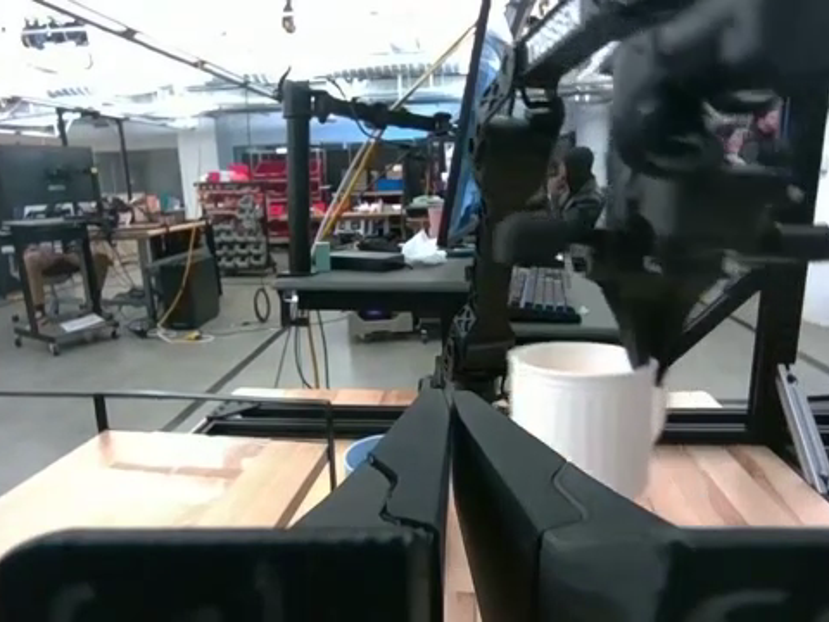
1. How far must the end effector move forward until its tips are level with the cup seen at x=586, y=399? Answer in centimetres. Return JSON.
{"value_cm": 20.2}
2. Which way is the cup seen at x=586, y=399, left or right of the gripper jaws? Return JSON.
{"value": "right"}
